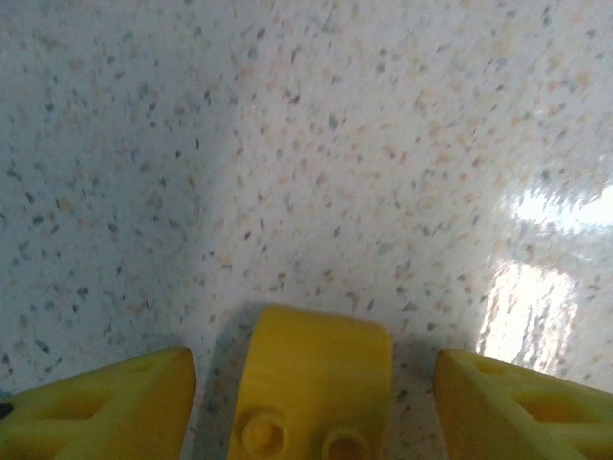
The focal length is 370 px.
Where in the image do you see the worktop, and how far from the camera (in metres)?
[383, 144], 0.102 metres

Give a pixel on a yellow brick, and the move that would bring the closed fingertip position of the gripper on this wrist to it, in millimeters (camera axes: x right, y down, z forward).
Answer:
(311, 359), offset (0, -6, -12)

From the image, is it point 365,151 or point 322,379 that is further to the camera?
point 365,151

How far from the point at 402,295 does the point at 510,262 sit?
0.097ft

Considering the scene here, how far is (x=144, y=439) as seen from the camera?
0.222ft

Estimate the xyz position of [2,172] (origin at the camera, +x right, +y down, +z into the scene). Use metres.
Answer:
(-0.088, -0.017, 0.107)

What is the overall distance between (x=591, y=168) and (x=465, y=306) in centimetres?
5.0

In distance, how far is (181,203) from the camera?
0.338 ft

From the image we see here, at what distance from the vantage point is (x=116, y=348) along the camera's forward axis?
0.100m

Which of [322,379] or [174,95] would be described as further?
[174,95]

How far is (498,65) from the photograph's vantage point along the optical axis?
10.3 centimetres

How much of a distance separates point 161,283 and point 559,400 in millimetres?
94

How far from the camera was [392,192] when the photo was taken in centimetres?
10.0

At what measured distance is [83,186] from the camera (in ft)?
0.344

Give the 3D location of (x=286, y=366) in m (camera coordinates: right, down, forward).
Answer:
(-0.004, 0.030, 0.080)

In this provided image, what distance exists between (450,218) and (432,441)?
5.7 cm

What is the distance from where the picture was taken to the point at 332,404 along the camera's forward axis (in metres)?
0.078

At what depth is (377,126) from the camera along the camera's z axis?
10.2cm
